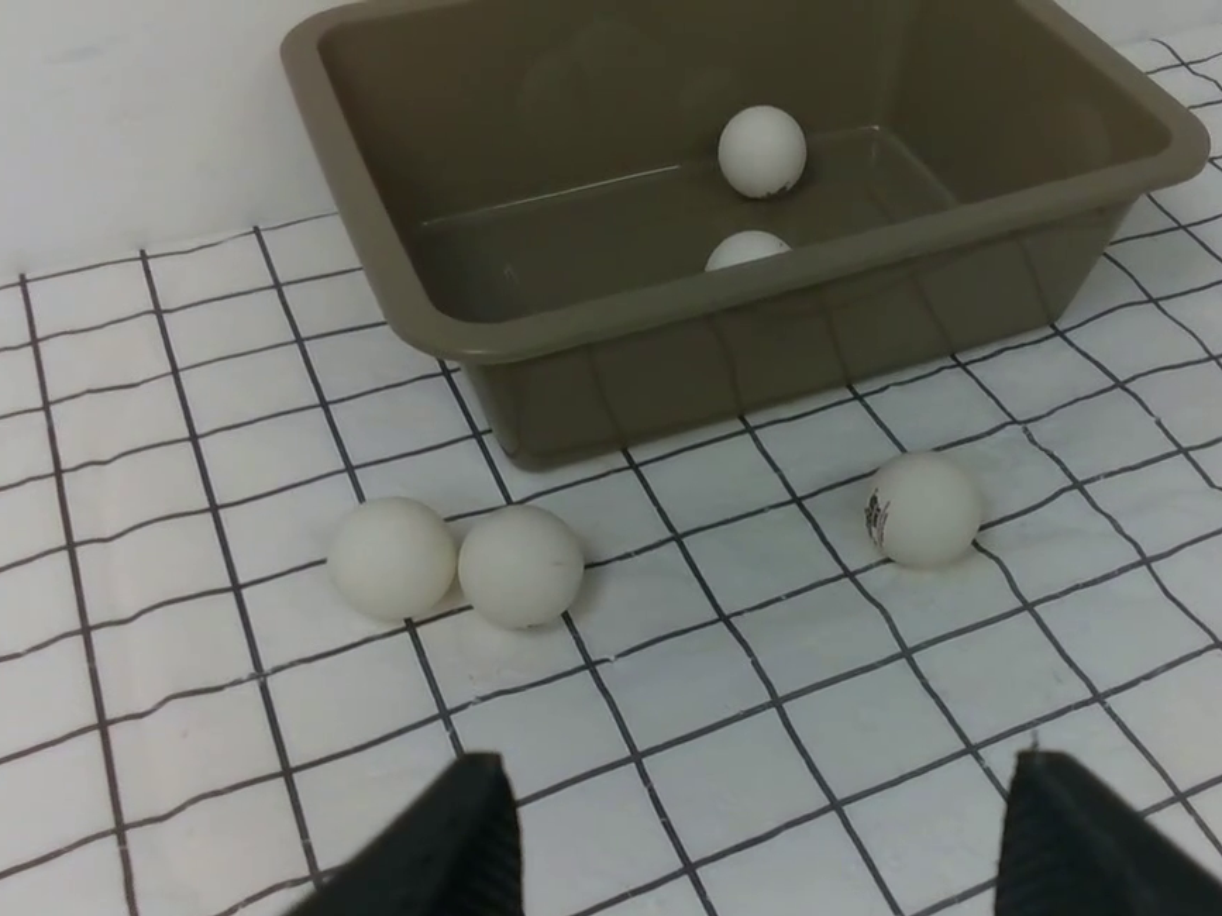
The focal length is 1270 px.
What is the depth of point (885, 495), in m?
0.434
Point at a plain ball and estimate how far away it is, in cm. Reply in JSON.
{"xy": [393, 554], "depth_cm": 40.9}
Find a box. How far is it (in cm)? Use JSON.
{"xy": [512, 117], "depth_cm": 55.0}
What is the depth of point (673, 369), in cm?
44.7
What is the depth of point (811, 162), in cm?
61.0
